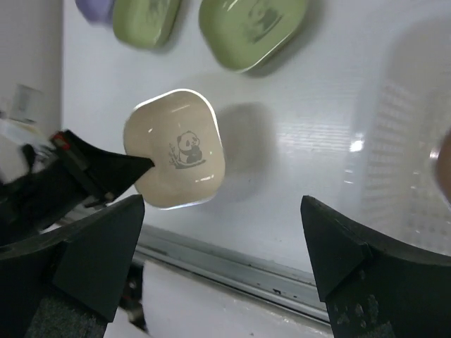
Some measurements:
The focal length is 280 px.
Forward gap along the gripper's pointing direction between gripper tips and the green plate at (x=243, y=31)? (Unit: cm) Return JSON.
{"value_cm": 32.2}
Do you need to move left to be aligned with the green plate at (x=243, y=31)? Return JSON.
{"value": false}
